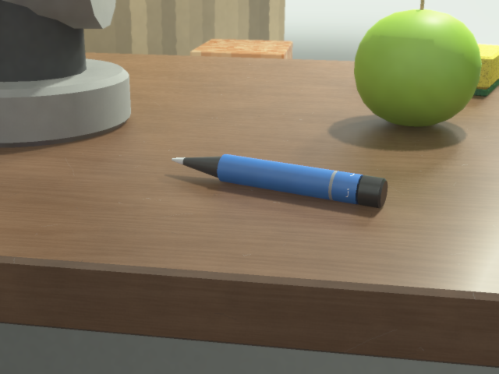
Input: Give me the range from the camera to the marker at x=293, y=178.
Output: 0.310 m from the camera.
Input: The point at x=87, y=29 is how far from the camera?
Output: 4.249 m.
Input: Would you say the point at x=216, y=319 or the point at x=276, y=44 is farther from the camera?
Output: The point at x=276, y=44.
Input: Camera-to-point at x=479, y=190 range?
Output: Maybe 0.326 m.
Input: Depth reading at the point at x=299, y=176?
Output: Looks like 0.309 m.
